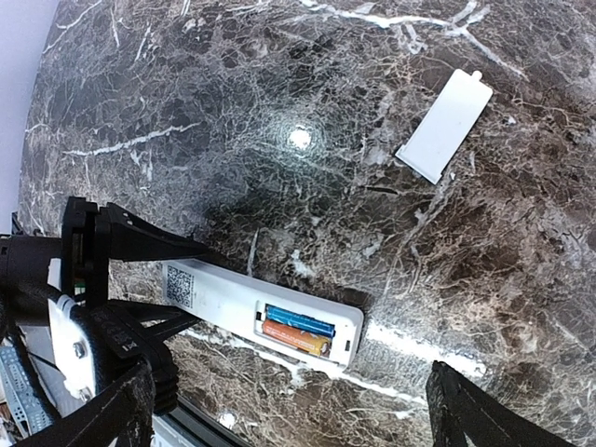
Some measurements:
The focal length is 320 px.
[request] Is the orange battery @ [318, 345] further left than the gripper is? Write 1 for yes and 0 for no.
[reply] 0
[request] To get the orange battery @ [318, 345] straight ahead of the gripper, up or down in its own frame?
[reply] down
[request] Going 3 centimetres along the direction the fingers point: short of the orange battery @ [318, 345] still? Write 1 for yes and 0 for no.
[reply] 1
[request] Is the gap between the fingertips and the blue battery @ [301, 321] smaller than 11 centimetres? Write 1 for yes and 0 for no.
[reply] 1
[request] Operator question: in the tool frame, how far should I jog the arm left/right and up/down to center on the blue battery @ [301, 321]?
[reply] 0.6 centimetres to the right; 3.7 centimetres down
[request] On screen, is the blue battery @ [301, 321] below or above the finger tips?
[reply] above
